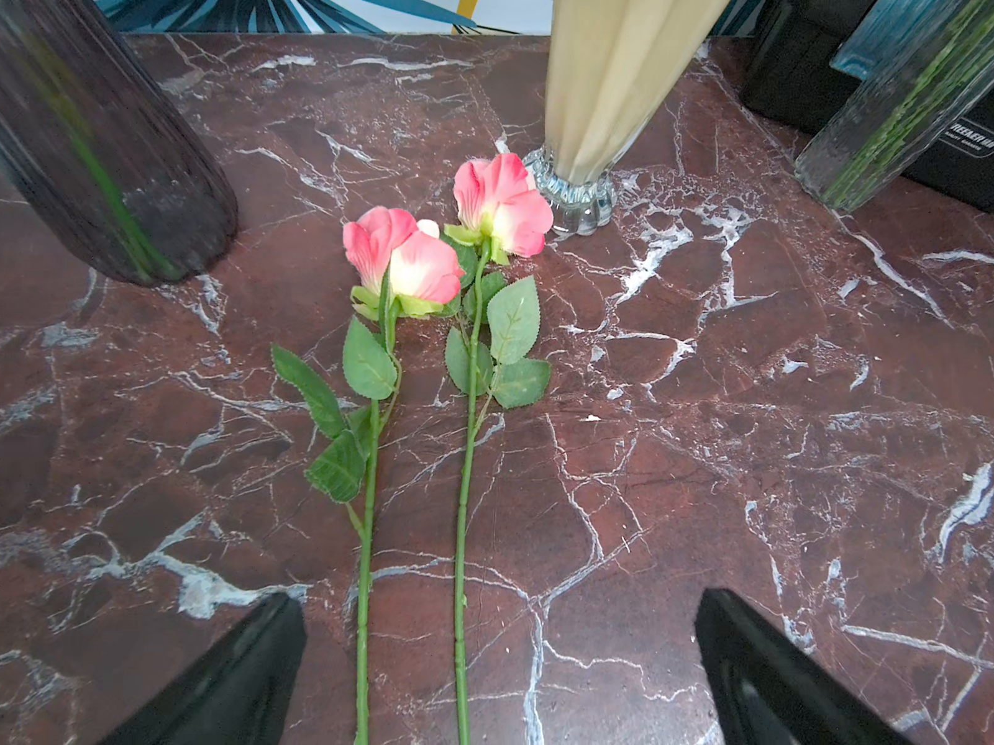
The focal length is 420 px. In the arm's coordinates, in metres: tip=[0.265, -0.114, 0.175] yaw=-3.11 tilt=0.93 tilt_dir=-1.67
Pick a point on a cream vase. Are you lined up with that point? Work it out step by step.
Cream vase: at (608, 84)
Spot straight below the gripper: (450, 593)
Error right in the image ≈ 0.071 m
Error up in the image ≈ 0.255 m
Image right, in the arm's axes = (cos(yaw), sin(yaw)) = (cos(-3.11), sin(-3.11)) = (-1.000, -0.032)
Image up, in the arm's axes = (-sin(yaw), cos(yaw)) = (0.032, -1.000)
Move = error right × image right + error up × image up = 0.071 × (-1.000, -0.032) + 0.255 × (0.032, -1.000) = (-0.063, -0.257) m
New position = tip + move = (0.265, -0.114) + (-0.063, -0.257) = (0.202, -0.371) m
Distance to move = √((-0.063)² + (-0.257)²) = 0.265 m
Lined up (within 0.02 m)? 0.265 ≥ 0.02, so no
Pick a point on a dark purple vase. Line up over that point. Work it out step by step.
Dark purple vase: at (64, 128)
Spot straight below the gripper: (450, 593)
Error right in the image ≈ -0.204 m
Error up in the image ≈ 0.191 m
Image right, in the arm's axes = (cos(yaw), sin(yaw)) = (cos(-3.11), sin(-3.11)) = (-1.000, -0.032)
Image up, in the arm's axes = (-sin(yaw), cos(yaw)) = (0.032, -1.000)
Move = error right × image right + error up × image up = -0.204 × (-1.000, -0.032) + 0.191 × (0.032, -1.000) = (0.210, -0.184) m
New position = tip + move = (0.265, -0.114) + (0.210, -0.184) = (0.475, -0.298) m
Distance to move = √(0.210² + (-0.184)²) = 0.279 m
Lined up to begin with (within 0.02 m)? 0.279 ≥ 0.02, so no
